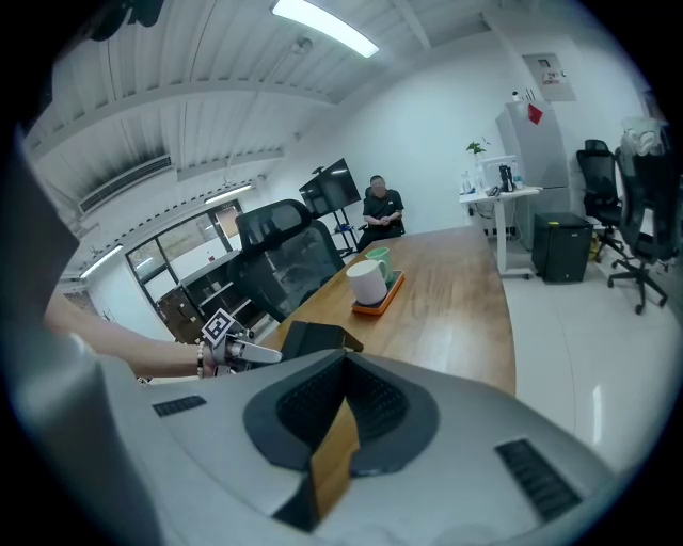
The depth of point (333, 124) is 2.05 metres.
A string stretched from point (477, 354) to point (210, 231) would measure 4.82 metres.
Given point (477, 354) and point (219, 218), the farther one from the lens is point (219, 218).
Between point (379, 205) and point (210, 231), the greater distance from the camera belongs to point (210, 231).
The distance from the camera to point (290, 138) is 2.69 metres.
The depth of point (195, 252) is 3.02 metres.
